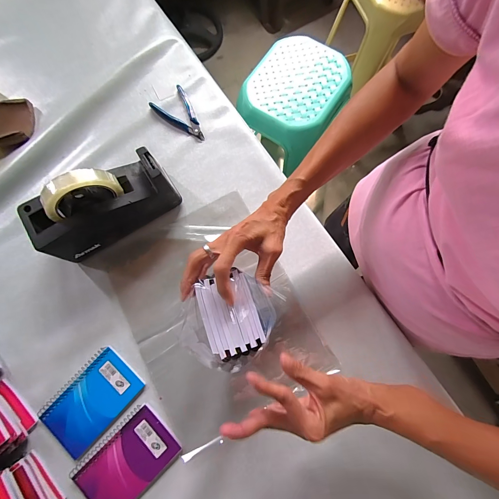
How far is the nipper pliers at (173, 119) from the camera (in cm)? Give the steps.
Opposite edges: (149, 102), (204, 139)
Real size across the view ≈ 12.2 cm
Size in pixels = √((204 − 149)² + (139 − 102)²) = 66 px
Focal length ≈ 280 px
Depth = focal length × real size ÷ size in pixels = 280 × 12.2 ÷ 66 = 51.8 cm
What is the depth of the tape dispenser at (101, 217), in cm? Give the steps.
Opposite edges: (31, 242), (167, 175)
Real size across the view ≈ 22.6 cm
Size in pixels = √((167 − 31)² + (242 − 175)²) = 152 px
Depth = focal length × real size ÷ size in pixels = 280 × 22.6 ÷ 152 = 41.6 cm
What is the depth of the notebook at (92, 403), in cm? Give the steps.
Opposite edges: (127, 364), (56, 440)
Real size across the view ≈ 15.1 cm
Size in pixels = √((127 − 56)² + (440 − 364)²) = 104 px
Depth = focal length × real size ÷ size in pixels = 280 × 15.1 ÷ 104 = 40.7 cm
